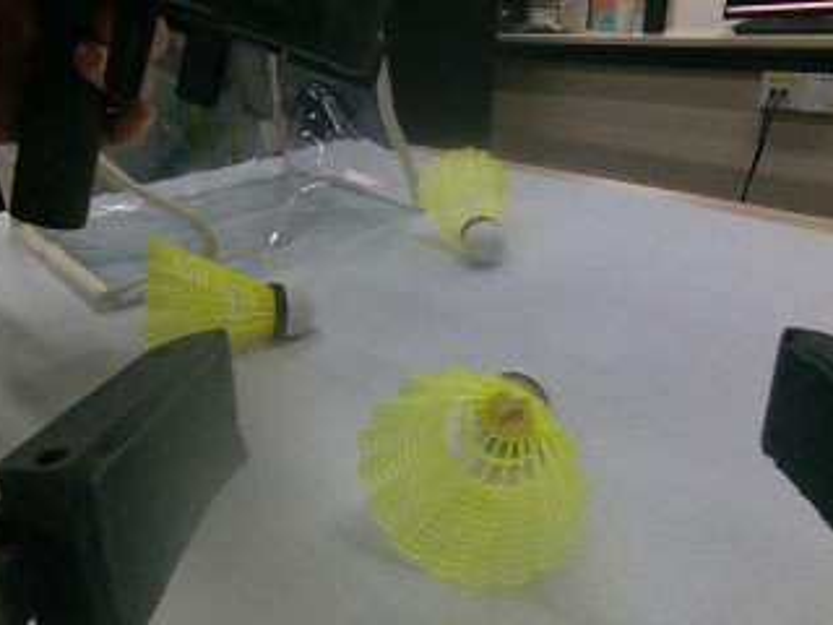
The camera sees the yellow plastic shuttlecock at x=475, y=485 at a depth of 18.6 cm.
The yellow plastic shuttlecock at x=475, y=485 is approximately 6.4 cm in width.
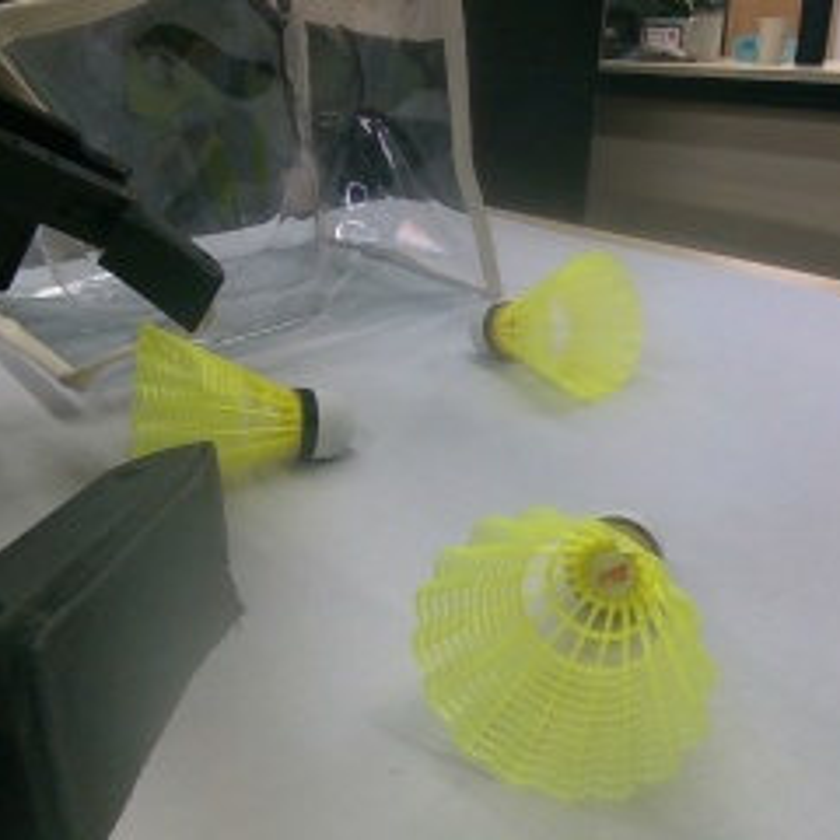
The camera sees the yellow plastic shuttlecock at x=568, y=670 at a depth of 18.8 cm.
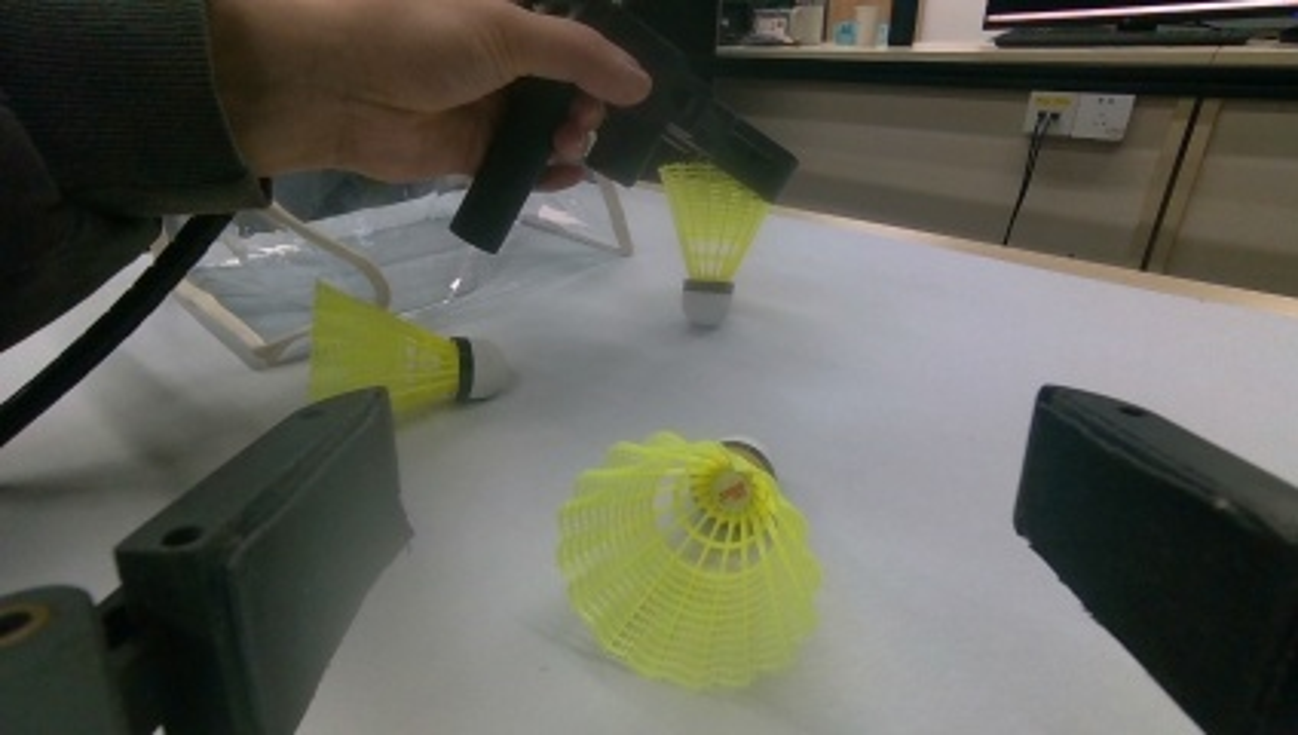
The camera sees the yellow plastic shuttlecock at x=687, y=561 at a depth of 19.1 cm.
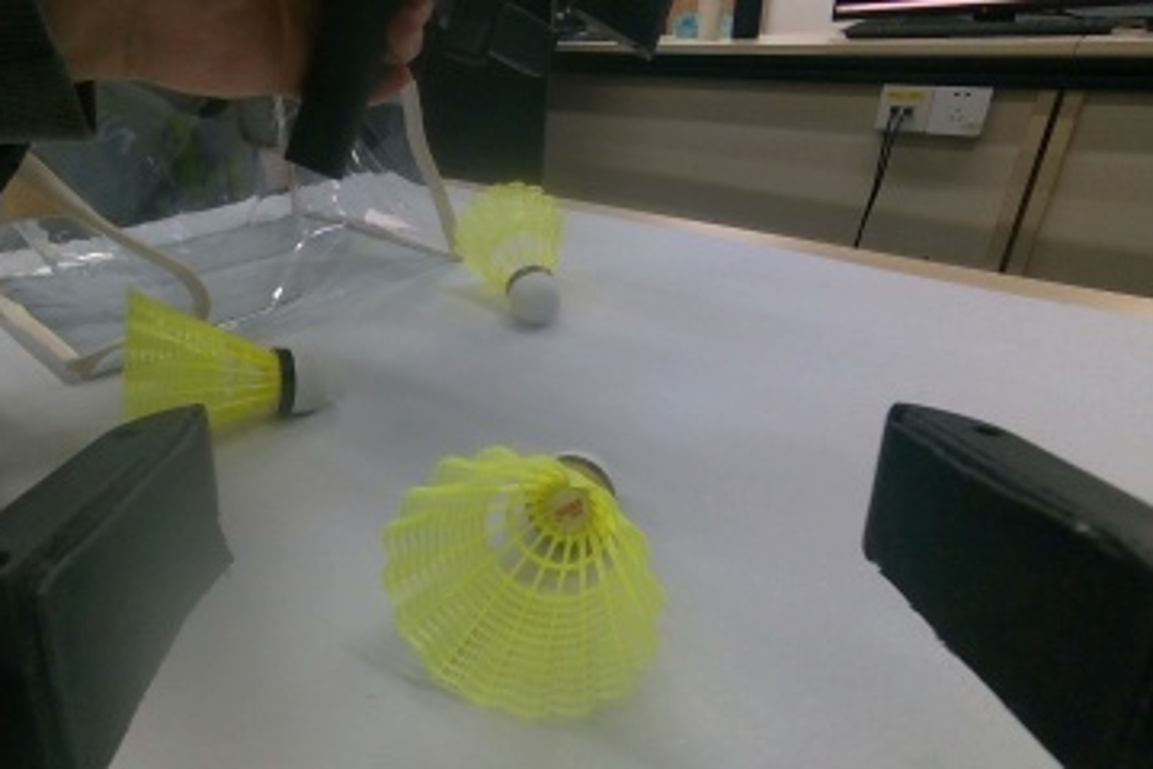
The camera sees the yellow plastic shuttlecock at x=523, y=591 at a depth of 18.8 cm.
